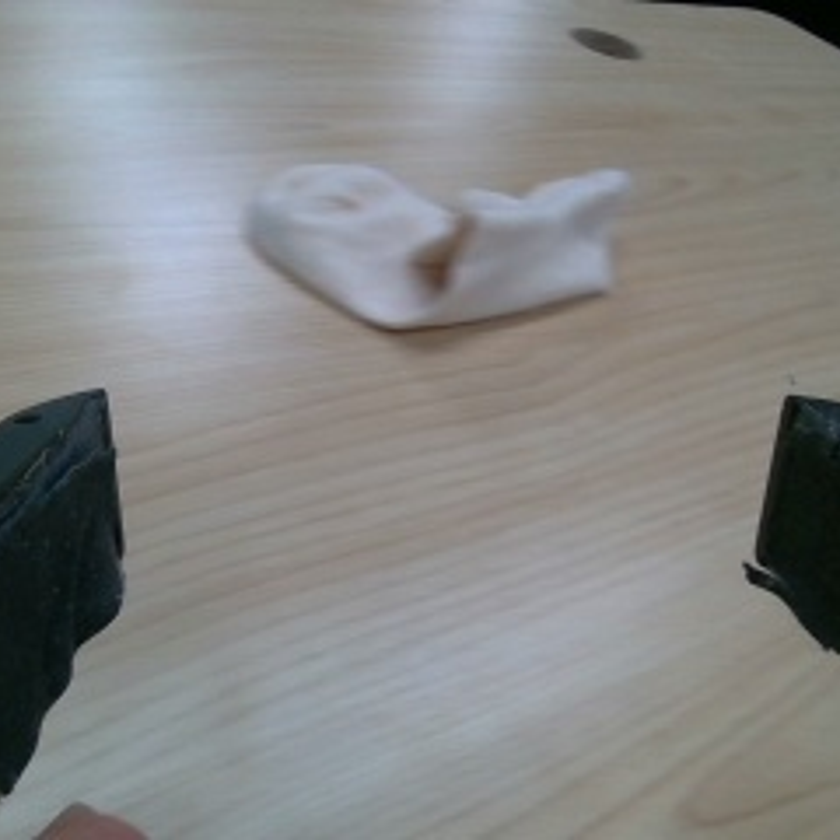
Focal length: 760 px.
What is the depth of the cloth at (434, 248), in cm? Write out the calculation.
Real size: about 12.9 cm
Opposite edges: (252, 243), (609, 253)
Size in the image = sqrt((609 - 252)^2 + (253 - 243)^2) = 357 px
Distance from the camera = focal length * real size / size in the image = 760 * 12.9 / 357 = 27.5 cm
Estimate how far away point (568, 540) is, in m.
0.194
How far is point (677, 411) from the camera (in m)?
0.240
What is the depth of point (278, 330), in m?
0.228
